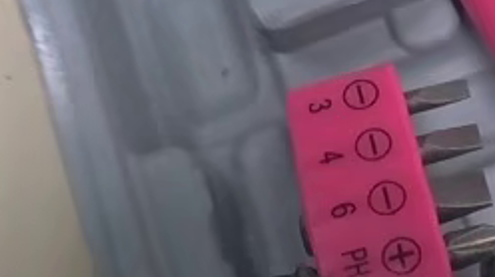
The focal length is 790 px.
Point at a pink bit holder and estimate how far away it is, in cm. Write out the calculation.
Position in the image: (360, 150)
Edges: (320, 268), (445, 241)
Size in the image = sqrt((445 - 320)**2 + (268 - 241)**2) = 128 px
True size ~ 1.6 cm
Distance from the camera = focal length * true size / size in the image = 790 * 1.6 / 128 = 9.9 cm
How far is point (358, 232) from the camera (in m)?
0.10
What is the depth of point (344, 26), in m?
0.12
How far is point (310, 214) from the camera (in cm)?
10.0
